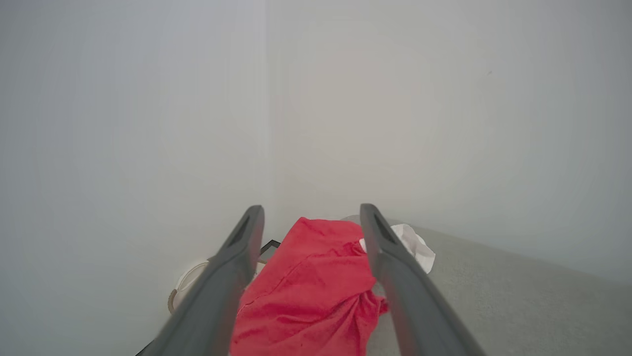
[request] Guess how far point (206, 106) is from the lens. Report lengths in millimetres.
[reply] The camera is 574 millimetres from point (206, 106).
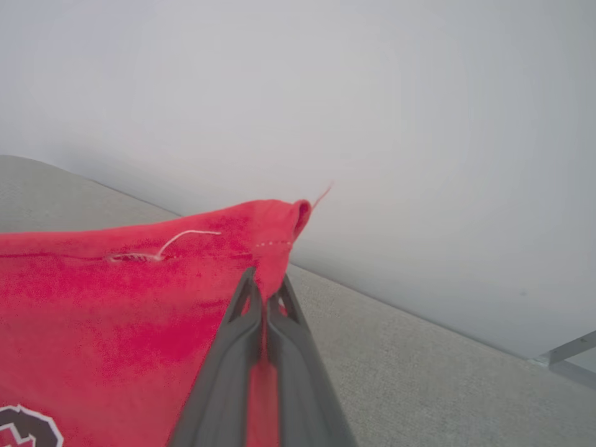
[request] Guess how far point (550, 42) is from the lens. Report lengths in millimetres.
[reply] The camera is 217 millimetres from point (550, 42).
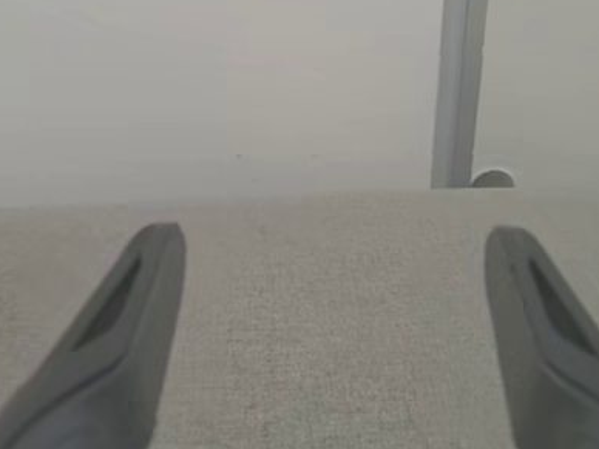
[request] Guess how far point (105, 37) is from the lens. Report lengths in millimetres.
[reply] The camera is 557 millimetres from point (105, 37).
